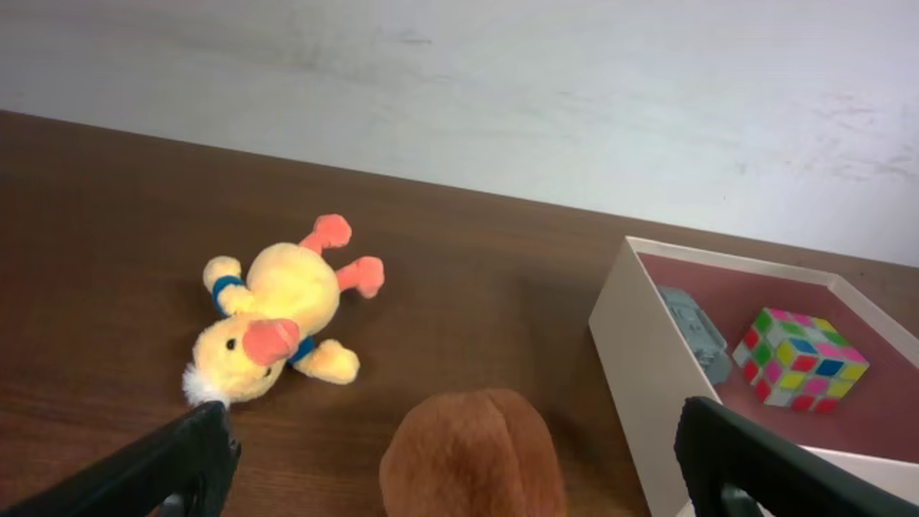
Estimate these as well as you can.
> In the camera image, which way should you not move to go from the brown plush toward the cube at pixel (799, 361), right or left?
Left.
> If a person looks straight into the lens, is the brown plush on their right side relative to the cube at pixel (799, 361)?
Yes.
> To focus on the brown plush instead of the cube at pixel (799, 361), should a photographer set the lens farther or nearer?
Nearer.
